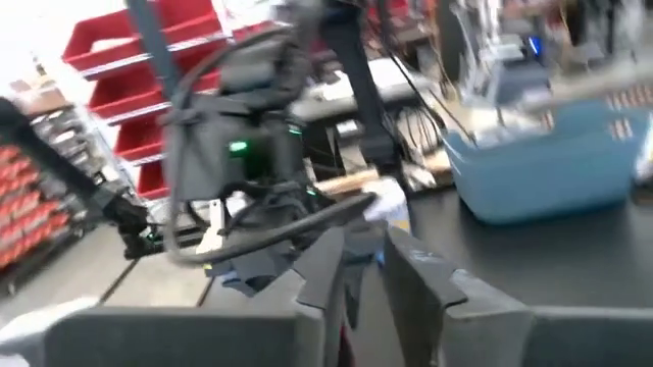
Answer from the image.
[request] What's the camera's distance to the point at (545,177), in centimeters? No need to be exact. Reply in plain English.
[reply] The range from the camera to the point at (545,177) is 50 cm.
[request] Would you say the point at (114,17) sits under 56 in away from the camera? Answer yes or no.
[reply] no
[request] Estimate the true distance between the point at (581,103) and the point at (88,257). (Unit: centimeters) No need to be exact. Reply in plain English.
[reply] The segment joining the point at (581,103) and the point at (88,257) has a length of 369 cm.
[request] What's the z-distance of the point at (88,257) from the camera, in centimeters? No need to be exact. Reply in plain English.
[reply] The point at (88,257) has a depth from the camera of 300 cm.
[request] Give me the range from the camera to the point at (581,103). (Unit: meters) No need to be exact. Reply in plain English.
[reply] Measured from the camera, the point at (581,103) is 0.59 m away.
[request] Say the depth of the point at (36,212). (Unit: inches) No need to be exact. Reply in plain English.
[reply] The point at (36,212) sits 124 in from the camera.
